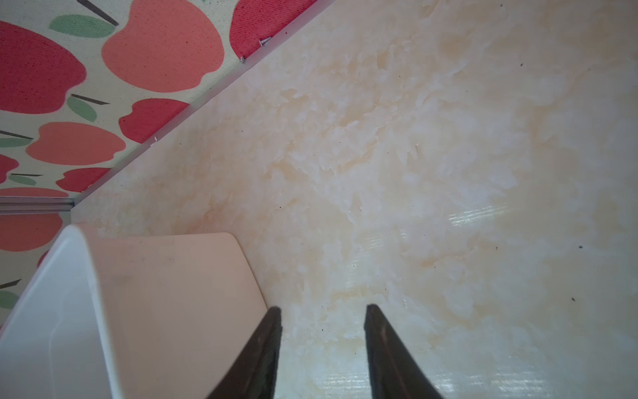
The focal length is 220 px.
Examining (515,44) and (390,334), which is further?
(515,44)

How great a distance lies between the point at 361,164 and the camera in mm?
272

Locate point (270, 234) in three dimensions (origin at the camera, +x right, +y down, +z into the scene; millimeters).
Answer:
(-71, 54, 325)

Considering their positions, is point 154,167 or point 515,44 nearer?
point 515,44

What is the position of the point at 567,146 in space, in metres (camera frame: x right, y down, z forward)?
(0.215, -0.038, 0.193)

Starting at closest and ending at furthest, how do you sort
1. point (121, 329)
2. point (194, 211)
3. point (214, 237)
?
point (121, 329), point (214, 237), point (194, 211)

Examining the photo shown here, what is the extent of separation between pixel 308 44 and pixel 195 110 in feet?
0.82

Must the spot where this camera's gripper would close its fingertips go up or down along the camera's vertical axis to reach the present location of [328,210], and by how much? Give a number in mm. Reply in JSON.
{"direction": "up", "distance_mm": 31}

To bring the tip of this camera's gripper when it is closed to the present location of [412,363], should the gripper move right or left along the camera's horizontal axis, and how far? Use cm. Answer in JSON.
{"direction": "right", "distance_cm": 2.7}

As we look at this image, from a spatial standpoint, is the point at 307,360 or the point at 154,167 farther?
the point at 154,167

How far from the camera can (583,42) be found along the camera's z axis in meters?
0.19

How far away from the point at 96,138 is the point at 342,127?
55.0 centimetres

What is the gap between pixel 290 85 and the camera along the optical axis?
0.32 m

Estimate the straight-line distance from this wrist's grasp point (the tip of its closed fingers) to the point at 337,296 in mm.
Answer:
194

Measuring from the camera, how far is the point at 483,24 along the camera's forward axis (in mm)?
224

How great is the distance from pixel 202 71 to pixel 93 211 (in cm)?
47.7

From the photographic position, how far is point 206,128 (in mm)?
405

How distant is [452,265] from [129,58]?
0.54 metres

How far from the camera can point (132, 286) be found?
0.675ft

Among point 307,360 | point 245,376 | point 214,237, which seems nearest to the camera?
point 245,376

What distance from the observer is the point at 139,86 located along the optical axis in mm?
406

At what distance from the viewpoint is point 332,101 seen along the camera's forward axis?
29.3cm

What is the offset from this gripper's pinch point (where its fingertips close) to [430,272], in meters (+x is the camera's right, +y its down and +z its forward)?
(0.115, 0.026, 0.138)

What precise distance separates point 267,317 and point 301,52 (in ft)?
1.08

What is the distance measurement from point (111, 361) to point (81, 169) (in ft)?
2.03

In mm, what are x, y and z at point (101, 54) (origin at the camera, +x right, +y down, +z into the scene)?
(-340, -202, 347)

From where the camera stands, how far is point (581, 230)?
187mm
